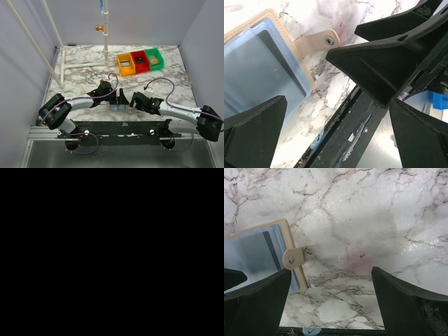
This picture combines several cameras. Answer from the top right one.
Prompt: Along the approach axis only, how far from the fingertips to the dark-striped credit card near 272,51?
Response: roughly 43 mm

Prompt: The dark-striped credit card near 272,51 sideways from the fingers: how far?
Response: left: 59 mm

